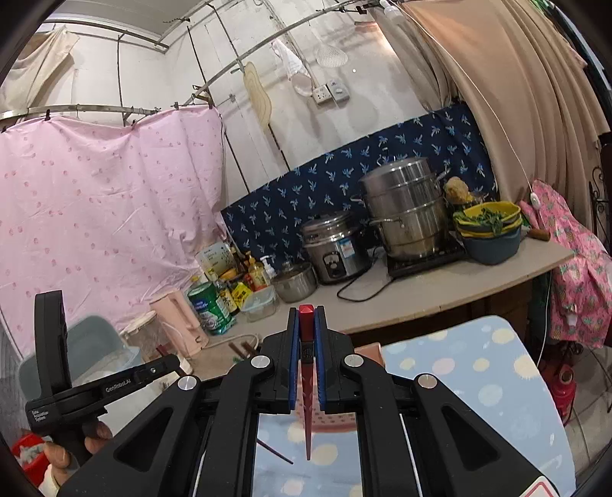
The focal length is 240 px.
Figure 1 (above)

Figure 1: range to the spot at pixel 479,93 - 0.612 meters
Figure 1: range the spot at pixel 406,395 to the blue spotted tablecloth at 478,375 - 0.413 meters
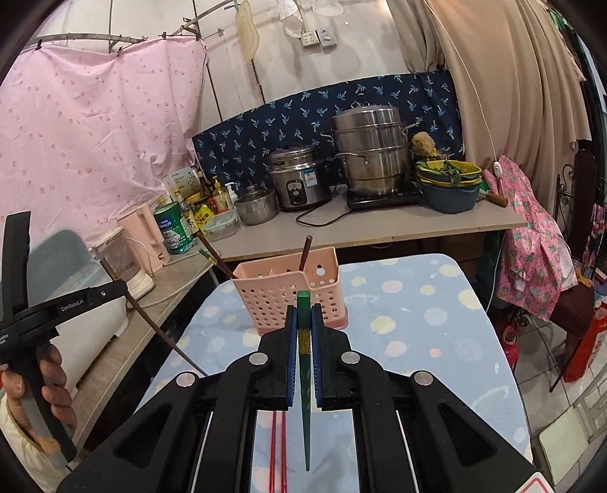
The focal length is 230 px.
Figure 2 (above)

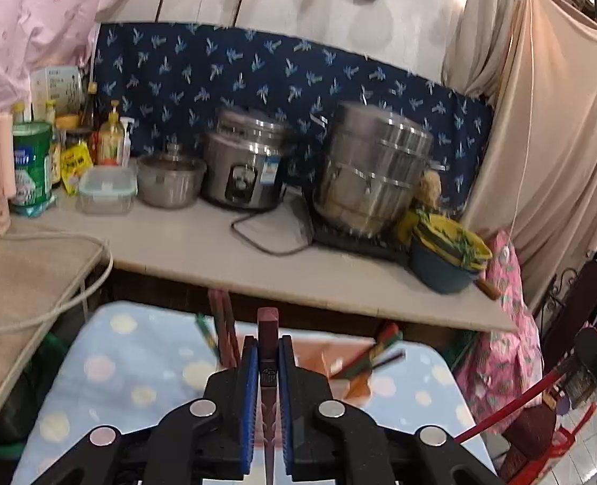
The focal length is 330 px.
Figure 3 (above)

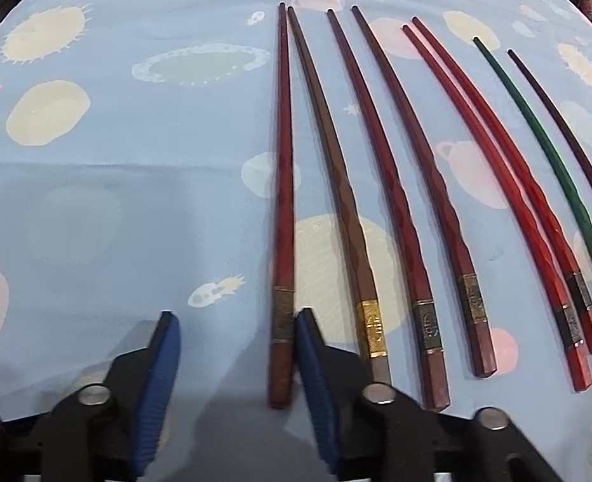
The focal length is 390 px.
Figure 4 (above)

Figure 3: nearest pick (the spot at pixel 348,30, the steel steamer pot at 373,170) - the steel steamer pot at 373,170
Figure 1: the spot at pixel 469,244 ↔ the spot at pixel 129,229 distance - 1.218 meters
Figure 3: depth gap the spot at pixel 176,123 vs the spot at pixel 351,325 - 0.238 meters
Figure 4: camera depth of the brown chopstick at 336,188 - 0.159 meters
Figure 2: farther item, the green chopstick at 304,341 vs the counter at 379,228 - the counter
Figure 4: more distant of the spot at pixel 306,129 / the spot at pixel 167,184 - the spot at pixel 306,129
